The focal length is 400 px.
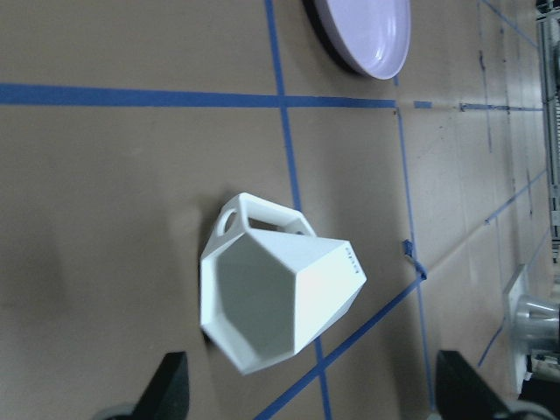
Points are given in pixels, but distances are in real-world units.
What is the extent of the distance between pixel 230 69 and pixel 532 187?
1343 mm

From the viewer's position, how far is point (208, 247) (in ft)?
0.85

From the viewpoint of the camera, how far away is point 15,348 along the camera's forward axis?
182mm

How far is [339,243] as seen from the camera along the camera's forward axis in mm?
295

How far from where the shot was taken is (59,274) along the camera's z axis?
0.20 metres

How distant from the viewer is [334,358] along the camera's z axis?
0.39 metres

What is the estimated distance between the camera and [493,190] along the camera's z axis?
903 millimetres

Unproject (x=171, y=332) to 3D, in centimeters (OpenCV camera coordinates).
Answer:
(-6.8, 7.5, 24.6)

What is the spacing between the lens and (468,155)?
761 millimetres

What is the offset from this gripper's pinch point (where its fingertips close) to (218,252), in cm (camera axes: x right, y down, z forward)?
(-5.3, -3.1, 9.6)

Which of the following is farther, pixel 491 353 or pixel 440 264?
pixel 491 353

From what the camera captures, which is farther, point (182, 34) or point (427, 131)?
point (427, 131)

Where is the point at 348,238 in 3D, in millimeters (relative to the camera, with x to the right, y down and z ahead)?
(66, 30, 412)

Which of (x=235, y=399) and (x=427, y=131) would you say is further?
(x=427, y=131)

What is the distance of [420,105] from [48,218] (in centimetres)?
52.0

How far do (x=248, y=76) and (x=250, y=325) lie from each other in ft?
0.60

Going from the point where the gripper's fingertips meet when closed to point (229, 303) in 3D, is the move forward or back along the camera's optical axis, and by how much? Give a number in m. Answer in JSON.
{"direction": "forward", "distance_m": 0.093}

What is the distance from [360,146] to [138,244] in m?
0.28

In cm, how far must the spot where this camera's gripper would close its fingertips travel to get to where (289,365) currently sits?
18.5

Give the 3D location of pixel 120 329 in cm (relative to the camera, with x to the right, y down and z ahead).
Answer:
(-9.0, 6.6, 22.1)

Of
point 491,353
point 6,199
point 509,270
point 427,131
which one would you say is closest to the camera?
point 6,199

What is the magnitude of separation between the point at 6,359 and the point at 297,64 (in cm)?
29.7

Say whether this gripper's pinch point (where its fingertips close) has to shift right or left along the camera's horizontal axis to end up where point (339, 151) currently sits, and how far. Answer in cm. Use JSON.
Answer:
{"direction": "right", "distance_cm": 4.4}

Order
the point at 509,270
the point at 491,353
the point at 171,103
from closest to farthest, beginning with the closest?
the point at 171,103 < the point at 491,353 < the point at 509,270

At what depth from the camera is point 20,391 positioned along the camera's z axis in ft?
0.60

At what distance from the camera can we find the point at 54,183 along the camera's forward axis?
0.20 metres

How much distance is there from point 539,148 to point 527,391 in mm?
912
